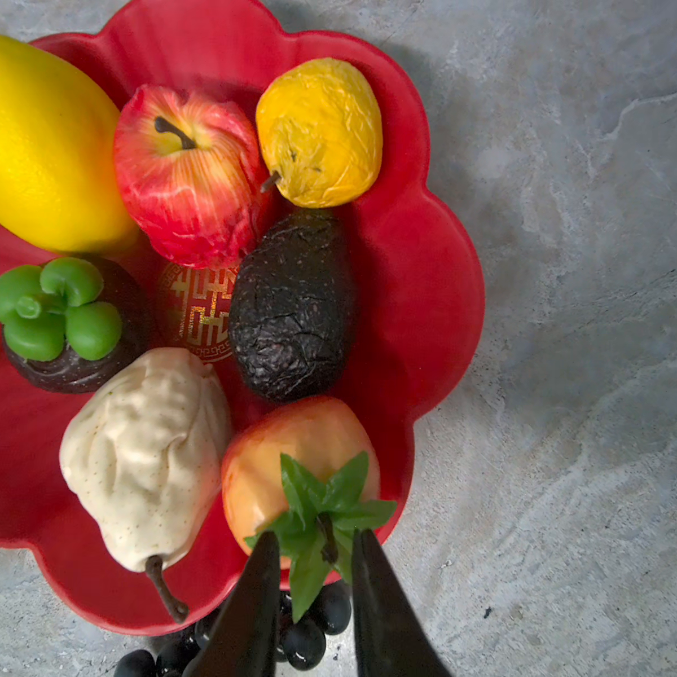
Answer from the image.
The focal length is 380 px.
**Question:** After a top-bottom mirror of this image, would the red apple at 185,175 sit in the left or right half?
(A) left
(B) right
**Answer:** A

**Question:** Moving your eyes upward from the bottom of the picture, which do you hit first: the yellow lemon at 27,140 or the orange-pink fruit at 297,446?
(A) the orange-pink fruit
(B) the yellow lemon
**Answer:** A

**Question:** Interpolating halfway from the yellow lemon at 27,140 toward the cream pear at 147,452, is the new point to the left or right of where you started?
(A) right
(B) left
**Answer:** A

**Question:** Suppose the wrinkled yellow-orange fruit at 317,131 stays put and the red apple at 185,175 is blown away from it. Would the red apple at 185,175 drift to the right in the photo?
(A) yes
(B) no
**Answer:** B

**Question:** If a strip of tape covers one side edge of the picture far enough to hide the orange-pink fruit at 297,446 but not the yellow lemon at 27,140, which edge is it on: right or left?
(A) right
(B) left
**Answer:** A

